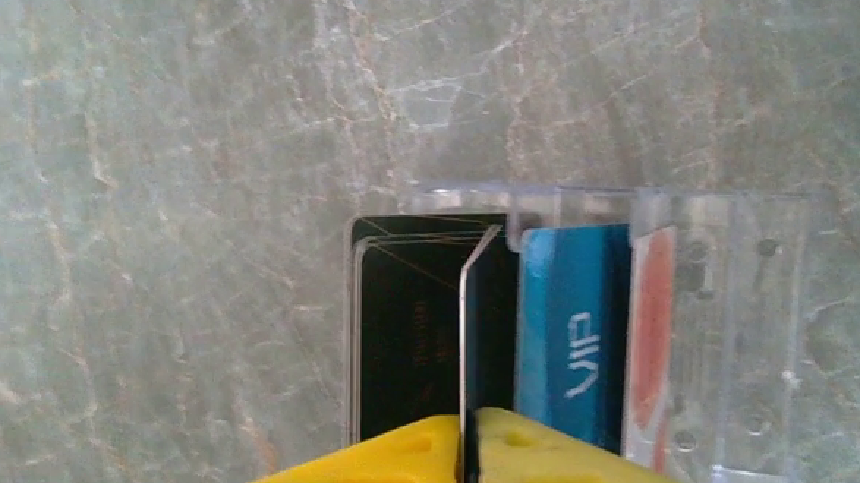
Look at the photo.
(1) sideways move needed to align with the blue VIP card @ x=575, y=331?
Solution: 2.7 cm right
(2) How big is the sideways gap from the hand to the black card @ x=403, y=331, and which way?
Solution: 1.2 cm left
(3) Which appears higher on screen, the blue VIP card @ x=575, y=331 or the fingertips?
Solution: the blue VIP card @ x=575, y=331
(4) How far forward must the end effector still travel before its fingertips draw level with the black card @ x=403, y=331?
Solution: 2.9 cm
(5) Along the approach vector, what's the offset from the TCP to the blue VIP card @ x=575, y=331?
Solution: 4.5 cm
